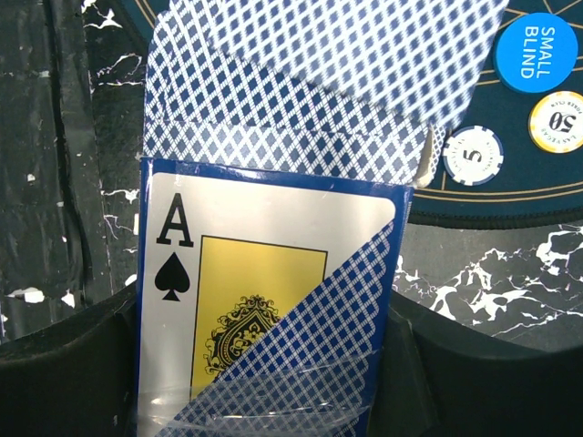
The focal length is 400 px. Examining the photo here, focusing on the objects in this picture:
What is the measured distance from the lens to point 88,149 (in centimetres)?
28.2

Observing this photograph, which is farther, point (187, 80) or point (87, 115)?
point (87, 115)

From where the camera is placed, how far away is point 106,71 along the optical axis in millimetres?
275

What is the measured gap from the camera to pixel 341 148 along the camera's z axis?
0.302 ft

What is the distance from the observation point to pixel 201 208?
0.310 feet

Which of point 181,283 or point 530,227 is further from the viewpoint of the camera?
point 530,227

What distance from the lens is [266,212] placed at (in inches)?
3.70

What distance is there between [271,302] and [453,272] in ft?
0.739

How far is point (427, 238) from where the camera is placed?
28.5 centimetres

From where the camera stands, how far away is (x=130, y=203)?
28.3cm

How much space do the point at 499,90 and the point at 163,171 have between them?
0.256 metres

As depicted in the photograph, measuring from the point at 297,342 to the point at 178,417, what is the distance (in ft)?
0.121

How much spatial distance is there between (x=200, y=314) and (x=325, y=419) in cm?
4.0

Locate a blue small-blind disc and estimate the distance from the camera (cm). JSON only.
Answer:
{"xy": [536, 52], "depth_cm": 26.7}

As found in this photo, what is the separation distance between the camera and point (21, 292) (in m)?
0.289

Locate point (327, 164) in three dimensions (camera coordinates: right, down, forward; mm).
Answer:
(8, -12, 92)

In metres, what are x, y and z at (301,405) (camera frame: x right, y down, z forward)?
(0.002, 0.047, 0.098)
